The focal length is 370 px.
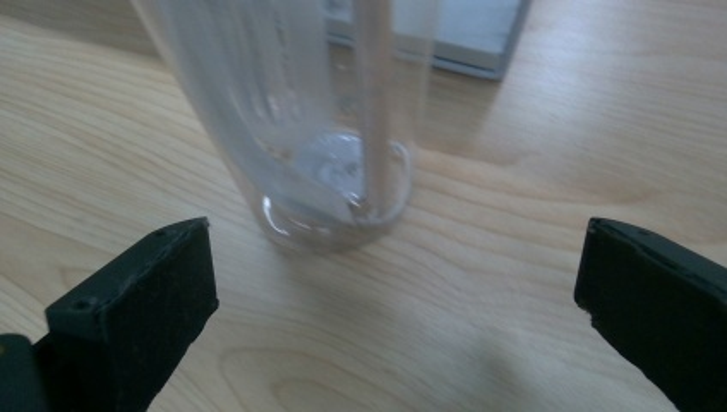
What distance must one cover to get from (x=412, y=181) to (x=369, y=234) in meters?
0.03

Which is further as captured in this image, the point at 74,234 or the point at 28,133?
the point at 28,133

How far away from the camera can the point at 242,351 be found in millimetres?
128

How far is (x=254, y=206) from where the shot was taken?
157 mm

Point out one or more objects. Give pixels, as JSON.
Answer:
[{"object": "cup", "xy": [331, 129]}]

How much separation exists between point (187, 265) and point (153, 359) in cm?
1.8

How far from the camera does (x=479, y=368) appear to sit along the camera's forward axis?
0.400ft

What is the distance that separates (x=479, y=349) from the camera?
0.12m

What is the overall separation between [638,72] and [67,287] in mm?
280

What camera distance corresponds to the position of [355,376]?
0.12m

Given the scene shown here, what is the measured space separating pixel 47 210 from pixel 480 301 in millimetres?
187

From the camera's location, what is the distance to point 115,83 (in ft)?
0.68

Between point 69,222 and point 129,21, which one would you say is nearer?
point 69,222

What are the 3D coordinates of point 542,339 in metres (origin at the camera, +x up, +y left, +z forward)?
(-0.045, -0.061, 0.126)

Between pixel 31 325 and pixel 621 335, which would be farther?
pixel 31 325

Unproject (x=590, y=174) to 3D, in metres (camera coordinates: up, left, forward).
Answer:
(0.014, -0.098, 0.160)

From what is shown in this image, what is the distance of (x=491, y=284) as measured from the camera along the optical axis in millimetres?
137

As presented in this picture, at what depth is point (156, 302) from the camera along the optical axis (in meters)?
0.07
